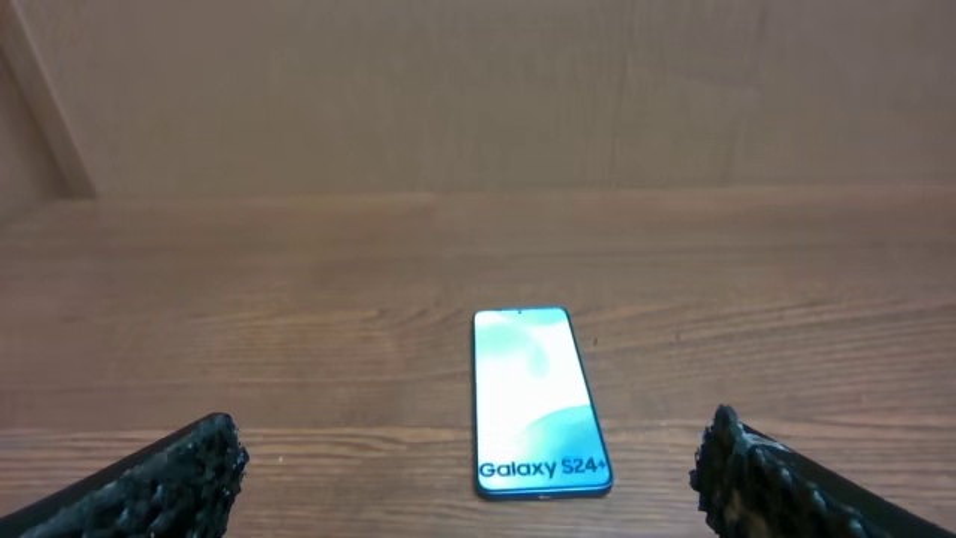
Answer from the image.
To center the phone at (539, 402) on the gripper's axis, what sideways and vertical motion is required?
0.038 m to the right / 0.137 m down
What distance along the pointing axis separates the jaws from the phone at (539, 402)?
about 0.166 m
